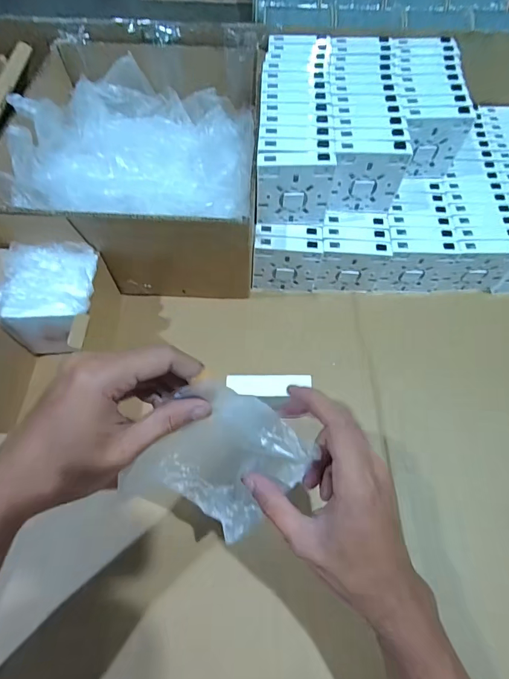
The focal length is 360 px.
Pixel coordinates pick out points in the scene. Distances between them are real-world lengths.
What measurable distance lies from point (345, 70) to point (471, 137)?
0.233 meters

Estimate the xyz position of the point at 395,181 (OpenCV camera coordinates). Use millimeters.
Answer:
(169, -189, 434)

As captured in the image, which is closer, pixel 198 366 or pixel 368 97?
pixel 198 366

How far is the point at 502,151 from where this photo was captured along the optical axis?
1.754 ft

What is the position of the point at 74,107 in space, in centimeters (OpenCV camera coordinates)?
(-24.5, -31.6, 49.3)

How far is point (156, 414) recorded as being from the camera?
0.747 ft

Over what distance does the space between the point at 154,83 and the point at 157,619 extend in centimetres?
68.6

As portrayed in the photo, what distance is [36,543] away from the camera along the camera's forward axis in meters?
0.357

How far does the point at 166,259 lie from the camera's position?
0.448 metres

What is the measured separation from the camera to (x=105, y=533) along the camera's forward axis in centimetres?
37.5

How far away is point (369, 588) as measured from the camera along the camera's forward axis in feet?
0.752

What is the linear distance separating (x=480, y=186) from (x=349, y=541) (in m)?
0.507

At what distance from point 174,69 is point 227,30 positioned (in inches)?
3.64

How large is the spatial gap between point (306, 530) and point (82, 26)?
67.3 centimetres

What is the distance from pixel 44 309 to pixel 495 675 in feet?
1.843

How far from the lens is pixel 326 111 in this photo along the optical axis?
0.428m

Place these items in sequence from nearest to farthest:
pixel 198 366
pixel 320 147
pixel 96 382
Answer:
1. pixel 96 382
2. pixel 198 366
3. pixel 320 147

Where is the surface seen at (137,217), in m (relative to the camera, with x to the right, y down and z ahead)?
(-0.123, -0.129, 0.382)

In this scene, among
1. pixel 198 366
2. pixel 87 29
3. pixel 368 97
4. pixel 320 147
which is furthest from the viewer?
pixel 87 29

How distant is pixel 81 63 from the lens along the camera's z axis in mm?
526

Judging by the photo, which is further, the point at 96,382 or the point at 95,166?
the point at 95,166

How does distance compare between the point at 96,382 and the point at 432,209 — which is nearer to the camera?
the point at 96,382

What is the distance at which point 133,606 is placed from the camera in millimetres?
347
